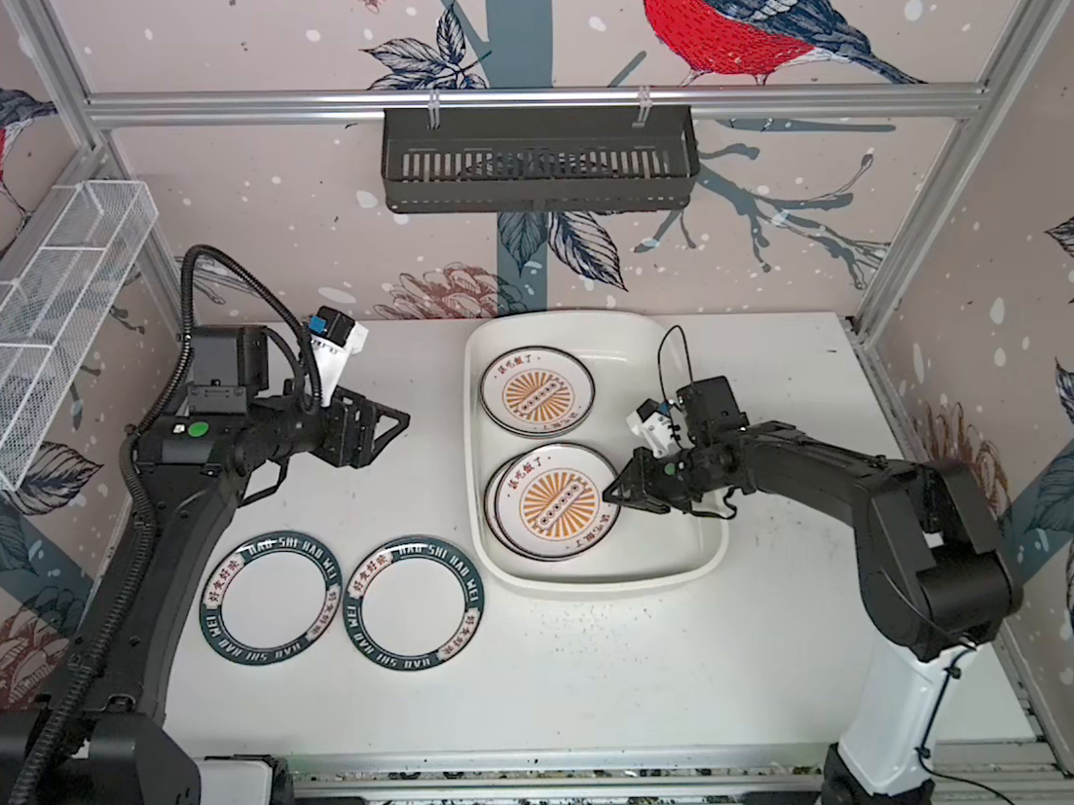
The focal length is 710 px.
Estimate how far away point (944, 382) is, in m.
1.126
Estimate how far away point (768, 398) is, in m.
1.141
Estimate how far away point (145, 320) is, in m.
1.156
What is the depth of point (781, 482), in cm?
68.0
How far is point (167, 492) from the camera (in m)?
0.512
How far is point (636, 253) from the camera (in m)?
1.177
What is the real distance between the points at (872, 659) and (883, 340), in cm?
81.6
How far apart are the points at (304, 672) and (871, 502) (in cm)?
66.7
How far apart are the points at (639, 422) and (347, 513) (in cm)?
43.4
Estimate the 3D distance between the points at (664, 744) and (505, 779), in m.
0.186
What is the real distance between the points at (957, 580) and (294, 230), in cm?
98.5
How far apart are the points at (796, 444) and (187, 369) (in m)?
0.562
